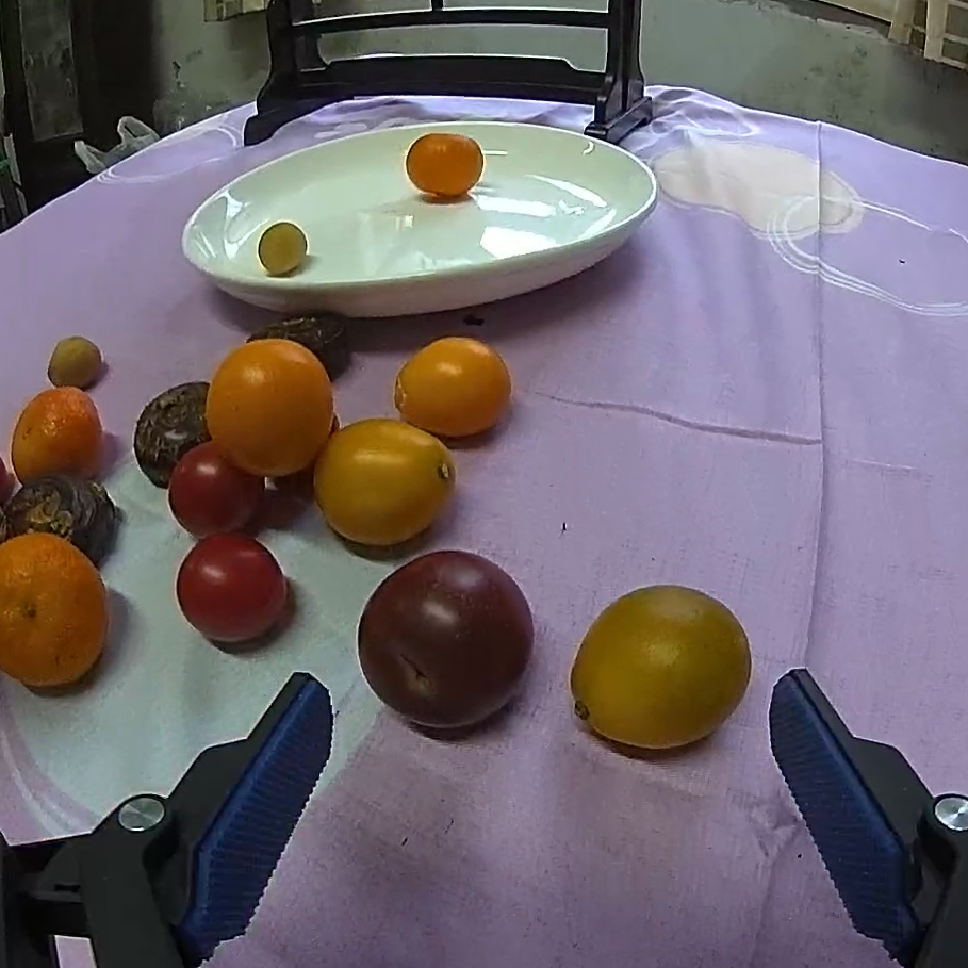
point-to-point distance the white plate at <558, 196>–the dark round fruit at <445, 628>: 12 inches
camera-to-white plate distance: 14 inches
